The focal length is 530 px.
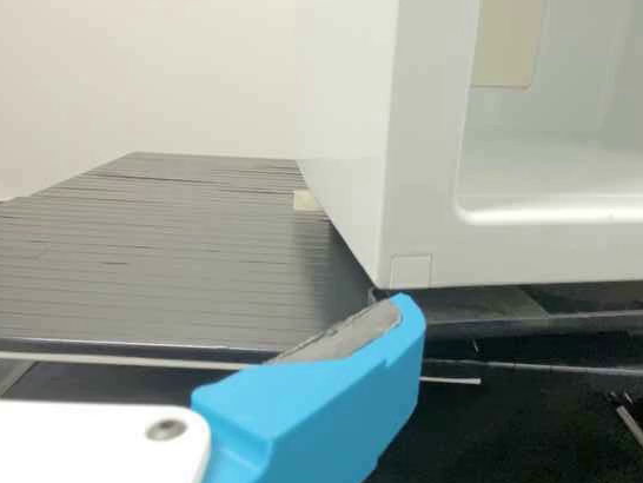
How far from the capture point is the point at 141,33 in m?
1.020

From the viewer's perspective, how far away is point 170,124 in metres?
1.073

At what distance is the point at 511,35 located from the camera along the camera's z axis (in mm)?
526

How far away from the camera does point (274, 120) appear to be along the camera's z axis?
1053 mm

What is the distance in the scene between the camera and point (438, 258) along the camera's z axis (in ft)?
0.832

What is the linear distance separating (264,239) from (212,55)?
2.202 ft

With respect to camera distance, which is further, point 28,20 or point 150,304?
point 28,20

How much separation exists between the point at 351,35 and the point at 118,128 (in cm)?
90.2

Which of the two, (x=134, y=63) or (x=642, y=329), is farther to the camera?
(x=134, y=63)

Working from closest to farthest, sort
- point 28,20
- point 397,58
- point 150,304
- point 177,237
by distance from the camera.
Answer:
point 397,58 → point 150,304 → point 177,237 → point 28,20

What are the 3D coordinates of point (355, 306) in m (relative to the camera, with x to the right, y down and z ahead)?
(0.022, 0.042, 0.341)

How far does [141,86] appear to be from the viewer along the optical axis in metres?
1.054

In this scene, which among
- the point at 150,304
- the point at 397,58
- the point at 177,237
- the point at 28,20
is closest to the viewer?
the point at 397,58

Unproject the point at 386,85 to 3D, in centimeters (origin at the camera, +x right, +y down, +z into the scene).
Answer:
(2.9, -6.9, 23.4)

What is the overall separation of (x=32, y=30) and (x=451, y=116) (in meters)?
1.072

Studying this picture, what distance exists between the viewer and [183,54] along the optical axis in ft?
3.367

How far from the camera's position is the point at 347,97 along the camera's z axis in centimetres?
31.1

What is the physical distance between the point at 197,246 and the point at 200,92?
0.679 m

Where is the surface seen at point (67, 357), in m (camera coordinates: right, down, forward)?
(-0.137, 0.063, 0.291)

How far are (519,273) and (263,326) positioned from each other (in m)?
0.146

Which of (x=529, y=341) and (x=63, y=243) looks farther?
(x=63, y=243)

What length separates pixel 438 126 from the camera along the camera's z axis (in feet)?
0.769

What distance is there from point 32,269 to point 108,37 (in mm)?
786
